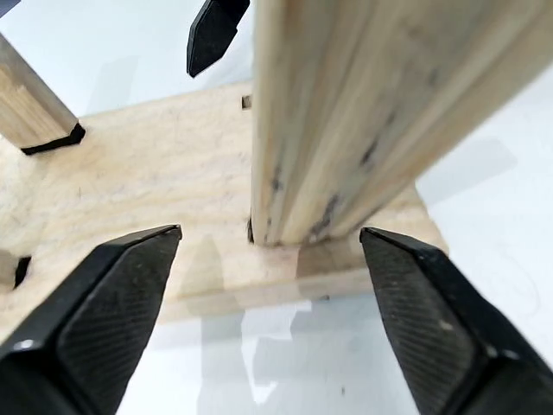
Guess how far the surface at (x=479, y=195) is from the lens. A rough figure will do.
The depth is 138 millimetres.

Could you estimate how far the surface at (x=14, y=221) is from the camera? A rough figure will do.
Somewhere near 143 millimetres.

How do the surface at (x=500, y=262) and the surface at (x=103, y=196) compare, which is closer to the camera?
I'd say the surface at (x=500, y=262).

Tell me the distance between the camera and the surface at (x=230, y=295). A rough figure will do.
Around 115 millimetres.

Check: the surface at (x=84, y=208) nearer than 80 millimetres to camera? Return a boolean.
False

